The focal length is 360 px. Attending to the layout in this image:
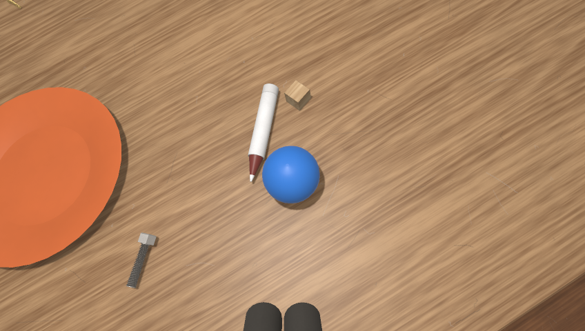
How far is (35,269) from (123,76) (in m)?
0.242

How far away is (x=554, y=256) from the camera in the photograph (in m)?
0.326

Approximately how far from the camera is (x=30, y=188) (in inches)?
15.99

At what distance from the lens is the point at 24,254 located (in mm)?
369

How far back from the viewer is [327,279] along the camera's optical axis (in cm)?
34.2

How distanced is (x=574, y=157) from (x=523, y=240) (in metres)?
0.102

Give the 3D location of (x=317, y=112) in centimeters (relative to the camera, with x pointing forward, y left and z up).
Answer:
(40.2, -2.8, 6.0)

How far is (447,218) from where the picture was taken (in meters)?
0.348

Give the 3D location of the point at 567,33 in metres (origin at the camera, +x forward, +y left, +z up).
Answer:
(0.399, -0.308, 0.148)

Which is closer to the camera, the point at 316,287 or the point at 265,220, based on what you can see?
the point at 316,287

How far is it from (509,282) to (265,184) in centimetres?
24.0

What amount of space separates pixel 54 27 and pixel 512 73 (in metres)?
0.584

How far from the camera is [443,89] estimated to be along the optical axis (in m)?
0.394

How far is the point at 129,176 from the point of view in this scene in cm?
40.2

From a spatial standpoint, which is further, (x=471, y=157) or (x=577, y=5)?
(x=577, y=5)

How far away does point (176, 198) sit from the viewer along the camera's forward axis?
15.21 inches

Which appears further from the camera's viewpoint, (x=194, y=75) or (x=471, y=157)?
(x=194, y=75)

